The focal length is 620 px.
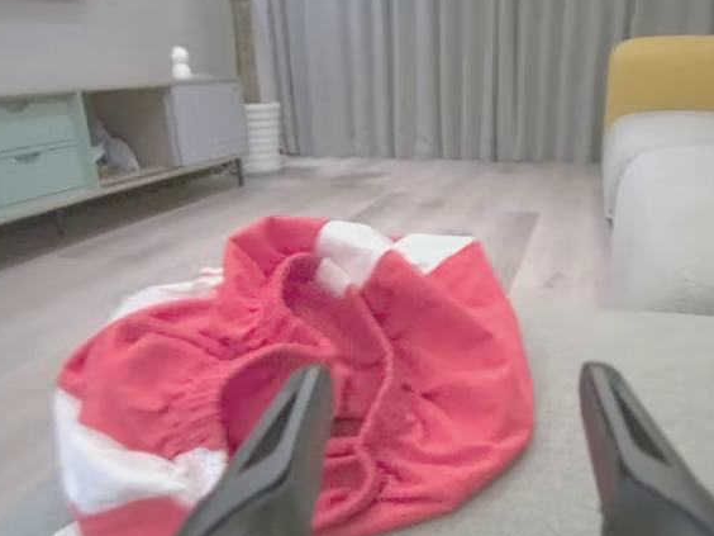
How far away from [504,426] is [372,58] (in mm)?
3844

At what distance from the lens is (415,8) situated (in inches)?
146.74

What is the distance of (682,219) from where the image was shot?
0.84m

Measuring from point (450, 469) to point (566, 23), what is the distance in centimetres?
369.8

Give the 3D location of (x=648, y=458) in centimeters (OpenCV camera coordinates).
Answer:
(3.8, 2.5, 7.5)

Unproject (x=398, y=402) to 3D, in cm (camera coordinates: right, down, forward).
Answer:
(1.9, 6.3, 28.5)

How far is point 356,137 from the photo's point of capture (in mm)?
4050

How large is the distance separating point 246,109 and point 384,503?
128.95 inches

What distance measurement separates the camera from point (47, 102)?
213.7 centimetres

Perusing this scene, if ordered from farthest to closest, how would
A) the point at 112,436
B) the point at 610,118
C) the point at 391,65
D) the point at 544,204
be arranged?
the point at 391,65
the point at 610,118
the point at 544,204
the point at 112,436

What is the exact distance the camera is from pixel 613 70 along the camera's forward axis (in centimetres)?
289.7

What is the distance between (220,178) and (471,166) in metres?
1.39

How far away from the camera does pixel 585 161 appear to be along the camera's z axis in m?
3.61

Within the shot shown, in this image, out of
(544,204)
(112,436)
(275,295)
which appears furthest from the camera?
(544,204)

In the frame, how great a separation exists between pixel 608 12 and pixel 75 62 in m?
2.64

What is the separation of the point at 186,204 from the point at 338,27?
1.73 meters

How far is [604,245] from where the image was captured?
197.7 centimetres

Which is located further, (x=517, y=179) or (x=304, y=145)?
(x=304, y=145)

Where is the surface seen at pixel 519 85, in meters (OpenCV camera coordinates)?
(0.953, -1.066, 3.639)

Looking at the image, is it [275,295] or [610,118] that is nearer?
[275,295]

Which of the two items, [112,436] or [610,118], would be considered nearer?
[112,436]

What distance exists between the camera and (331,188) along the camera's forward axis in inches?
122.80

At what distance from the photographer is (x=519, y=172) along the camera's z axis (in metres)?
3.32
